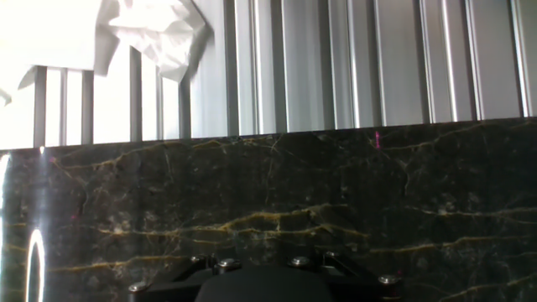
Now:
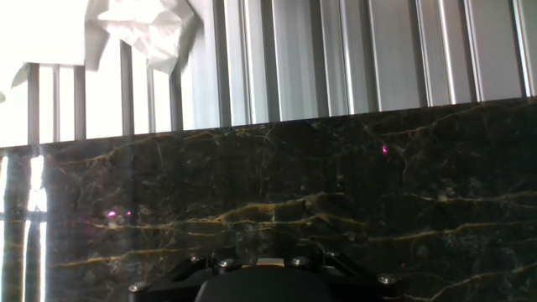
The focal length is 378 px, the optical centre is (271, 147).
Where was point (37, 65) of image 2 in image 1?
[45, 68]
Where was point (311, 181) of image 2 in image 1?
[316, 192]
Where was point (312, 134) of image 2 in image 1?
[318, 146]
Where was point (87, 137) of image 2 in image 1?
[94, 141]
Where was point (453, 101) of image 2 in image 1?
[455, 119]
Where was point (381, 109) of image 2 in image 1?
[385, 124]
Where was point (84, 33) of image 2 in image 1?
[94, 38]
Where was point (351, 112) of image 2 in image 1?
[357, 126]
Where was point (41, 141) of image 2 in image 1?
[47, 144]
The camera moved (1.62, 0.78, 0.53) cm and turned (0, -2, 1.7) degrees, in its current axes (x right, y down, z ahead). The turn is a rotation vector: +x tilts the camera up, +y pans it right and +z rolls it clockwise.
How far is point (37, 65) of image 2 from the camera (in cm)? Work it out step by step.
Match in image 1: (45, 68)
Lens distortion: small
Corrected for the turn = (45, 68) rotated by (0, 2, -1.7) degrees = (60, 76)
Shift in x = 60 - 37 = 23 px
Pixels from centre = 60 - 271 = -211 px
Depth = (focal length * move right - pixels from centre * move ahead) / shift = (378 * 1.62 - (-211) * 0.53) / 23 = (612.36 - (-111.83)) / 23 = 724.19 / 23 = 31.5 cm
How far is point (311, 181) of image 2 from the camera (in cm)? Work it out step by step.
Match in image 1: (316, 192)
Lens distortion: small
Corrected for the turn = (316, 192) rotated by (0, 2, -1.7) degrees = (331, 191)
Shift in x = 331 - 311 = 20 px
Pixels from centre = 331 - 271 = 60 px
Depth = (focal length * move right - pixels from centre * move ahead) / shift = (378 * 1.62 - 60 * 0.53) / 20 = (612.36 - 31.8) / 20 = 580.56 / 20 = 29.0 cm
